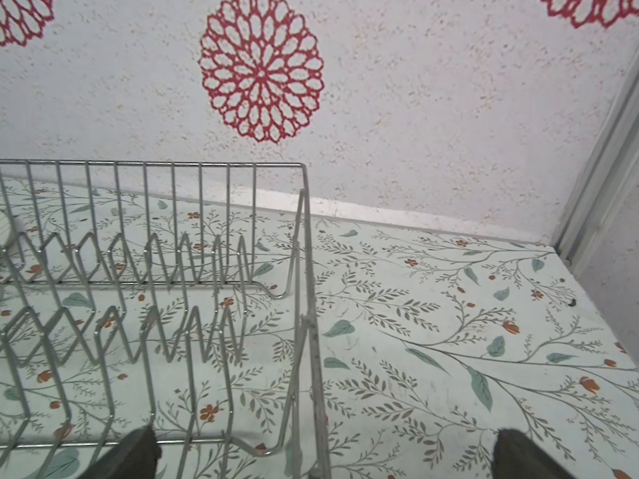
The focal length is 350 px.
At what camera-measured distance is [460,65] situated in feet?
1.425

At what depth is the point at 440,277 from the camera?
40.5cm

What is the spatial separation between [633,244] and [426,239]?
24.0 cm

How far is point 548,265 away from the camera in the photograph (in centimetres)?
43.7

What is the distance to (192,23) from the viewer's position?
459 mm

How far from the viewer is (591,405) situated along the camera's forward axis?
0.276 metres

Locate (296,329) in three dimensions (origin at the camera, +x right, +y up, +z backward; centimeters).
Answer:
(-2.1, -7.9, -32.3)

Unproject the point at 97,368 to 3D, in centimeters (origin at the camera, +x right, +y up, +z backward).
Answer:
(-18.0, -9.9, -28.4)

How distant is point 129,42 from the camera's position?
48.0 centimetres

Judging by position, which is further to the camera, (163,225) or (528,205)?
(528,205)

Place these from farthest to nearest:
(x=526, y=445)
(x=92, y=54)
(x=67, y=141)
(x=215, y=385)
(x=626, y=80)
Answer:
1. (x=67, y=141)
2. (x=92, y=54)
3. (x=626, y=80)
4. (x=215, y=385)
5. (x=526, y=445)

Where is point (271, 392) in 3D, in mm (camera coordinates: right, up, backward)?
(-37, -114, -273)

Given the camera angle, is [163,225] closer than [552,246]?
Yes

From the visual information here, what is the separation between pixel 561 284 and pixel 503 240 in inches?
5.03

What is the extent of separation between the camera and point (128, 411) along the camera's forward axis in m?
0.255

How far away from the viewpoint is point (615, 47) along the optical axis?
400mm

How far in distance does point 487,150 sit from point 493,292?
19.7cm

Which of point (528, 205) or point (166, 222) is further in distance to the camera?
point (528, 205)

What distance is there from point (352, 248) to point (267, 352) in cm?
18.4

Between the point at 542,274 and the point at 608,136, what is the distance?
181 mm

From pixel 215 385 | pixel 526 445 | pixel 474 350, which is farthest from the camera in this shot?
pixel 474 350

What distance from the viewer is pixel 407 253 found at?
0.442 meters

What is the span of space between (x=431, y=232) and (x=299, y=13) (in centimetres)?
33.1
